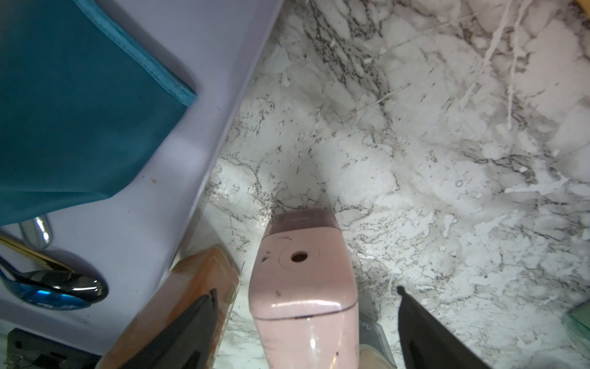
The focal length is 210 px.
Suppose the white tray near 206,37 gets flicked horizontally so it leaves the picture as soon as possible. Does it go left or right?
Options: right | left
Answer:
left
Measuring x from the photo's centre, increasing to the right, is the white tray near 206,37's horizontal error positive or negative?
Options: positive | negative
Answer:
negative
